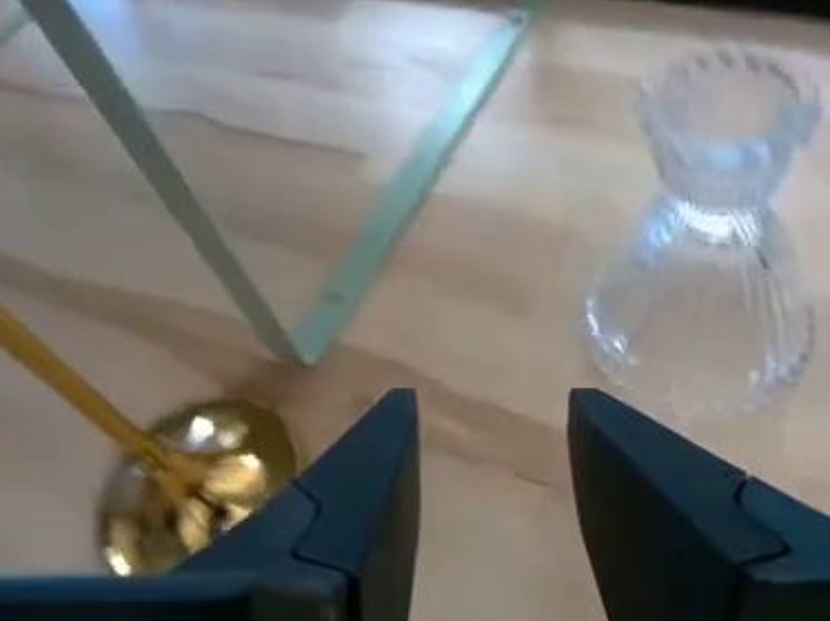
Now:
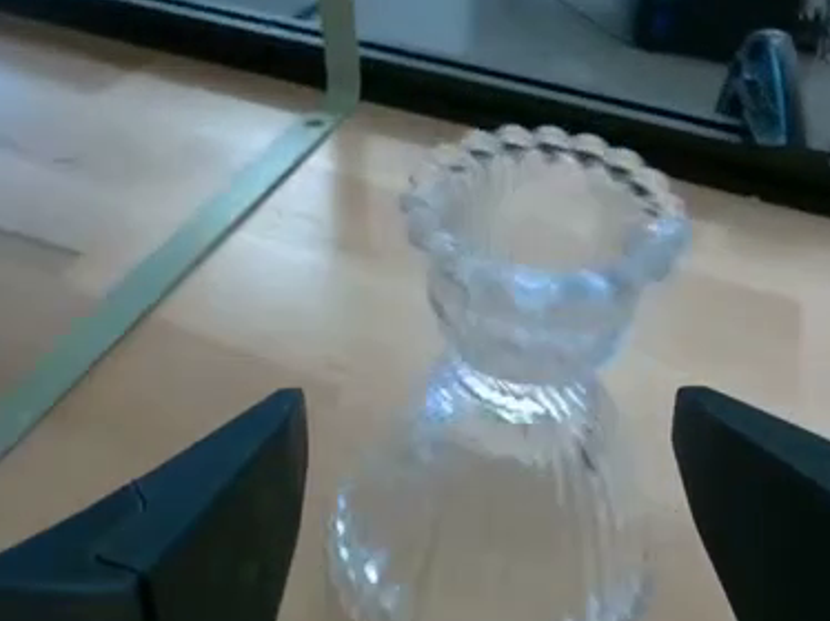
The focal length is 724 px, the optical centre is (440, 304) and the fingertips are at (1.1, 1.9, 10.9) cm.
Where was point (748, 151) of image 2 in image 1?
out of view
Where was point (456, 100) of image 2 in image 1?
out of view
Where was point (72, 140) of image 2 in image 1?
[329, 63]
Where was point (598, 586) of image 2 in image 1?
[773, 348]
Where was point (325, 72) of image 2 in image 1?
out of view
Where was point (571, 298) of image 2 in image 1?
[747, 160]
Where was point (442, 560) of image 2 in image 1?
[666, 333]
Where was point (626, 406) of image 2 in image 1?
[792, 225]
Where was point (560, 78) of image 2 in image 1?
out of view
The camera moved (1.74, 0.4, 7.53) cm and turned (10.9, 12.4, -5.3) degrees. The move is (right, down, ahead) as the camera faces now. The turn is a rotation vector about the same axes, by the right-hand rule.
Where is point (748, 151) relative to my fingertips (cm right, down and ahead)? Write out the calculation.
In image 1: out of view, so can't triangulate
Depth by eye ≈ 25.1 cm
Right of the camera = (x − centre x) × depth ÷ focal length = (748 − 440) × 25.1 ÷ 724 = 10.7 cm
Down from the camera = (y − centre y) × depth ÷ focal length = (151 − 304) × 25.1 ÷ 724 = -5.3 cm
Offset = (right, down, depth) − fingertips = (10.7, -5.3, 25.1) − (1.1, 1.9, 10.9) = (9.6, -7.2, 14.2) cm
Between the fingers? no
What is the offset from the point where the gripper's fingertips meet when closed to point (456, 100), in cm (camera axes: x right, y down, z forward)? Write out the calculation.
In image 1: out of view, so can't triangulate
Depth by eye ≈ 28.7 cm
Right of the camera = (x − centre x) × depth ÷ focal length = (456 − 440) × 28.7 ÷ 724 = 0.6 cm
Down from the camera = (y − centre y) × depth ÷ focal length = (100 − 304) × 28.7 ÷ 724 = -8.1 cm
Offset = (right, down, depth) − fingertips = (0.6, -8.1, 28.7) − (1.1, 1.9, 10.9) = (-0.5, -10.0, 17.8) cm
Between the fingers? no
